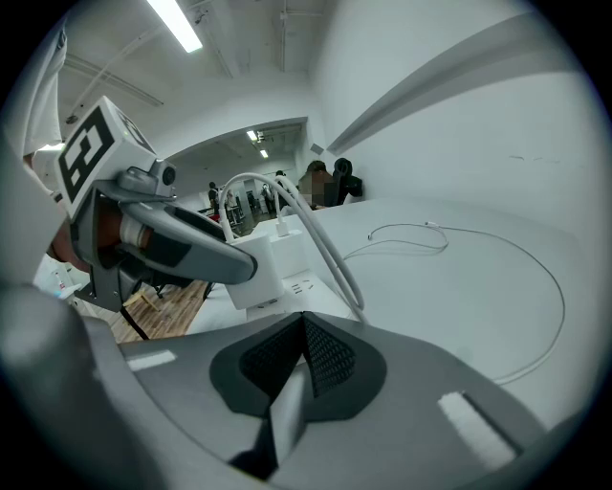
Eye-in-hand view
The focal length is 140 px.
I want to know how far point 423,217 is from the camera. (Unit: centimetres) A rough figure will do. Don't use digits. Thirty-nine centimetres.
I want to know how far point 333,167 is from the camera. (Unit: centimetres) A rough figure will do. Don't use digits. Two hundred thirty-nine centimetres.
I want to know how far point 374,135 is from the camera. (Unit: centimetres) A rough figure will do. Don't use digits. One hundred eighteen centimetres.
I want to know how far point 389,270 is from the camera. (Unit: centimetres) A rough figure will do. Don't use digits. Twenty centimetres.
